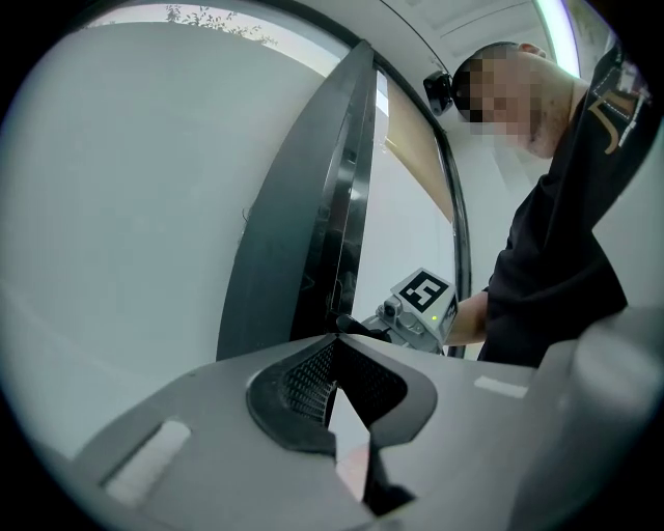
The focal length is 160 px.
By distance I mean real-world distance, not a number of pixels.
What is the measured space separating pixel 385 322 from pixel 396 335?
0.085 feet

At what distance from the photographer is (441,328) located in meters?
0.165

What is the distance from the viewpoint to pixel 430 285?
0.662 ft

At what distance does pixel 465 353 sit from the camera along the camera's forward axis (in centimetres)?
57.6

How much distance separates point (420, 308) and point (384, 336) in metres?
0.062

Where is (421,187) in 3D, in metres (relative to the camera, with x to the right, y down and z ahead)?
(0.327, -0.284, 0.503)

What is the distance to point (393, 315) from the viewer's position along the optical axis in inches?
8.11

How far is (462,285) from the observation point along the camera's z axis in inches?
24.85

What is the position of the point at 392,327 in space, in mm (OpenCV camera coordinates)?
(82, 89, 203)

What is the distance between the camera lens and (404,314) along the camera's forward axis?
0.643ft

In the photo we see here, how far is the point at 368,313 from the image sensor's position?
31.2 cm

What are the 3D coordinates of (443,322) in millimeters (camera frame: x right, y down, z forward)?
(137, 73, 166)

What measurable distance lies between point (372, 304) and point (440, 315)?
0.164 metres

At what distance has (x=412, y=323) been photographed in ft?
0.608

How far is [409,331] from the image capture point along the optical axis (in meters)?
0.185
